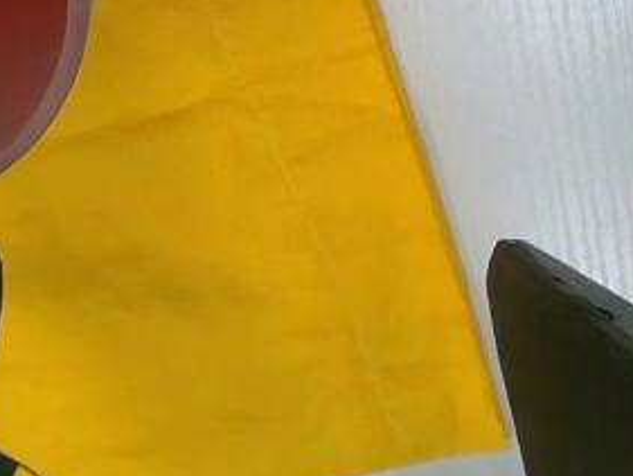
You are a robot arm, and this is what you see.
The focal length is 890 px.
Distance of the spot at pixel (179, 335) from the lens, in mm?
Measured from the camera, the spot at pixel (179, 335) is 330 mm away.

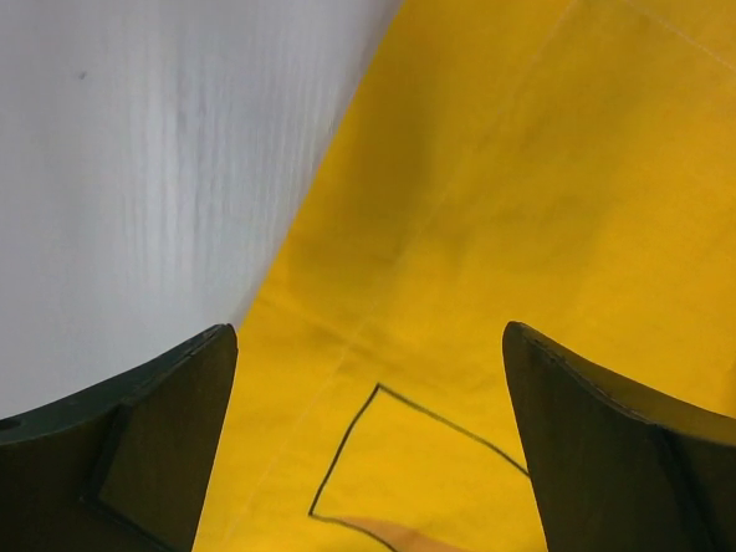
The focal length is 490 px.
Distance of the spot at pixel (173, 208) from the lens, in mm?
Measured from the camera, the spot at pixel (173, 208) is 177 mm away.

